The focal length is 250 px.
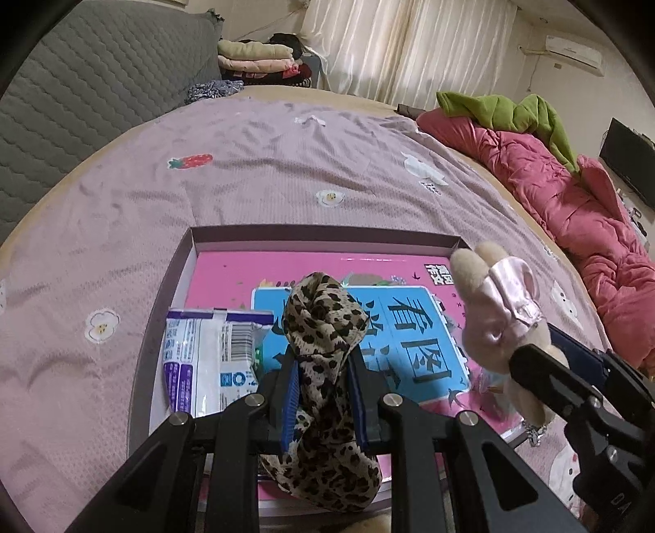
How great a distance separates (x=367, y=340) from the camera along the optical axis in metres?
0.189

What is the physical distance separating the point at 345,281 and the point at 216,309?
0.119m

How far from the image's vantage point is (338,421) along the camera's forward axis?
100 mm

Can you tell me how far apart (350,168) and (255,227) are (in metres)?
0.238

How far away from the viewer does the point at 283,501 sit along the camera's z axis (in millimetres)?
103

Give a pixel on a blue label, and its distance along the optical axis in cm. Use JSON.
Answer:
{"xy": [409, 328], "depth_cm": 20.4}

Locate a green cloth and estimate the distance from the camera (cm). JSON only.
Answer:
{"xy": [504, 111], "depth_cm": 59.4}

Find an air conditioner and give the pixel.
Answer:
(573,53)

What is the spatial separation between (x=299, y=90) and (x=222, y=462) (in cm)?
151.4

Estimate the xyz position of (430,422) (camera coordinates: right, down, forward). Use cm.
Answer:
(3.3, 4.2, 6.5)

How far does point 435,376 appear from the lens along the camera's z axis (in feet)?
0.574

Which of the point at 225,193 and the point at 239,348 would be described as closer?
the point at 239,348

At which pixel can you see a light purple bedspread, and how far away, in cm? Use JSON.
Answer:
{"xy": [287, 164], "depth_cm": 34.6}

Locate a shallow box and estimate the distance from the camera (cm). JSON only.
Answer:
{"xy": [324, 234], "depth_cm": 24.4}

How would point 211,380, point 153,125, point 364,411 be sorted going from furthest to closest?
point 153,125, point 211,380, point 364,411

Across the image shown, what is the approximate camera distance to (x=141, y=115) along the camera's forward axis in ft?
1.688

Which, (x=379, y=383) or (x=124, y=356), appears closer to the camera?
(x=379, y=383)

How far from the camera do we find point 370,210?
309 millimetres

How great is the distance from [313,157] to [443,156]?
0.372 metres

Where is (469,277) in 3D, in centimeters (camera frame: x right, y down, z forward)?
(7.1, -0.5, 10.9)

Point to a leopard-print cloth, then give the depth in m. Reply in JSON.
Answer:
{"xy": [324, 361], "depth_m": 0.104}

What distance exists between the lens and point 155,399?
0.119m

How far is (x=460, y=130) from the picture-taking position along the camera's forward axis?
700mm
